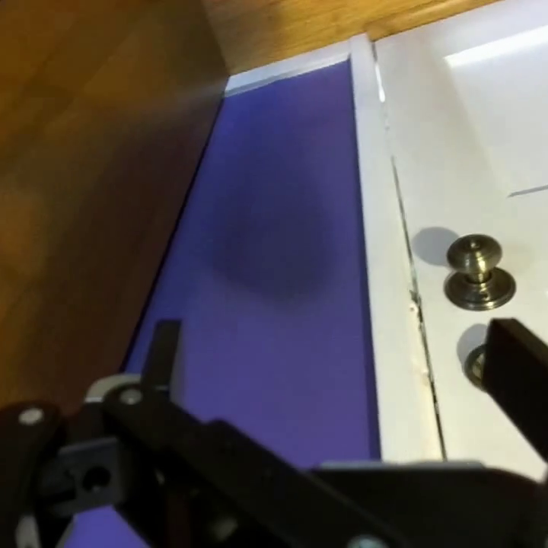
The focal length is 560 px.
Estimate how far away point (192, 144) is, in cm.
105.3
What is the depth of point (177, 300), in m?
0.751
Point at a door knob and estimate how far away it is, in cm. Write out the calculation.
Pixel: (480, 284)
Edges: (479, 234), (479, 310)
Size in pixels = 310 - 234 = 76 px
Real size ~ 7.8 cm
Depth = focal length * real size / size in pixels = 560 * 7.8 / 76 = 57.5 cm
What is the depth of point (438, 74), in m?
1.010
